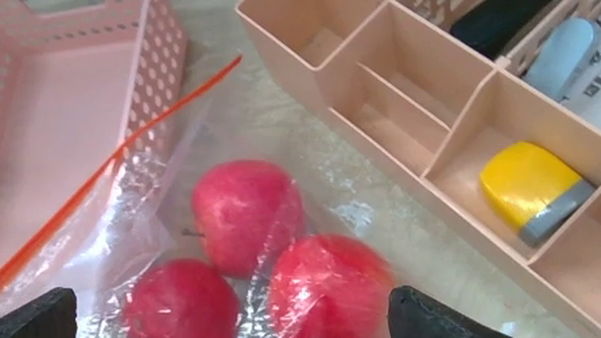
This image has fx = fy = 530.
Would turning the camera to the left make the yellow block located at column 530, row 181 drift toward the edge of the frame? yes
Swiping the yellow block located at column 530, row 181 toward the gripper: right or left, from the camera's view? left
